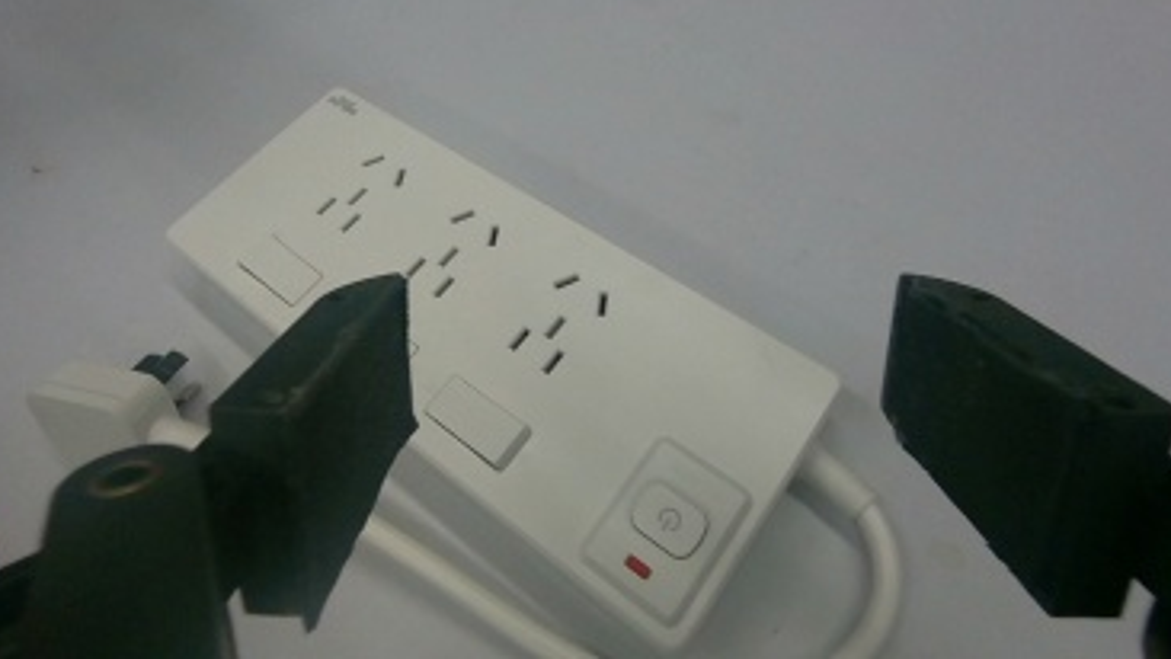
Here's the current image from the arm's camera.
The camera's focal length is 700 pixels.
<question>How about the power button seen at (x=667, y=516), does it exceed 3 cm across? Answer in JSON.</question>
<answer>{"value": false}</answer>
